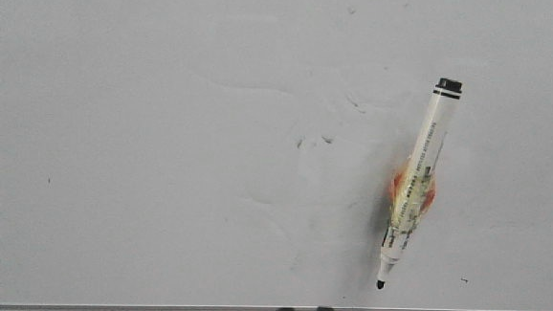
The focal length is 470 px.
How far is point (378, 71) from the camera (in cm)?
27.7
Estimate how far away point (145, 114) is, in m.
0.274
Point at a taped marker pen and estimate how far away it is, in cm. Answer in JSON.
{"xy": [415, 181], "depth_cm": 27.8}
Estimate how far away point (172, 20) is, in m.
0.259
